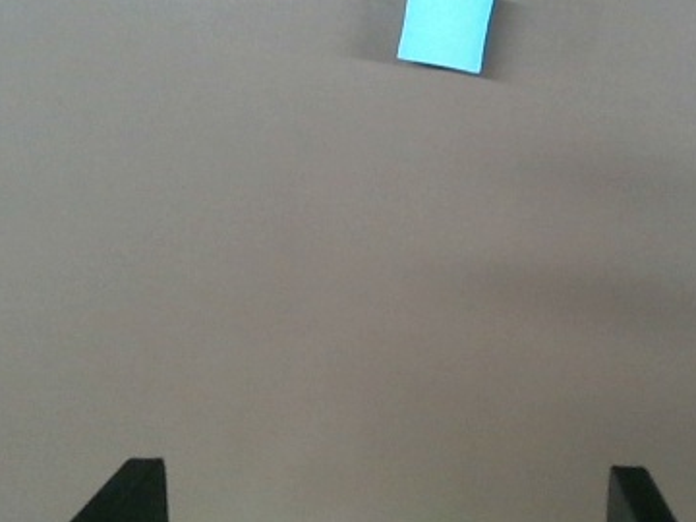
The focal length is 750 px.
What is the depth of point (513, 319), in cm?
64.5
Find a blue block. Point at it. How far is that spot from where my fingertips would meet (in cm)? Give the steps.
Where the fingertips would meet: at (388, 508), depth ≈ 16.4 cm
Blue block: at (449, 12), depth ≈ 52.5 cm
Ahead = object depth − fingertip depth = 52.5 − 16.4 = 36.1 cm
Right of the fingertips ≈ 2.0 cm
Down from the fingertips ≈ -21.1 cm
Distance = √(ahead² + right² + down²) = √(36.1² + 2.0² + (-21.1)²) = 41.9 cm
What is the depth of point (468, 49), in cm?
53.2
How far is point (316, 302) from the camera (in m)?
0.641
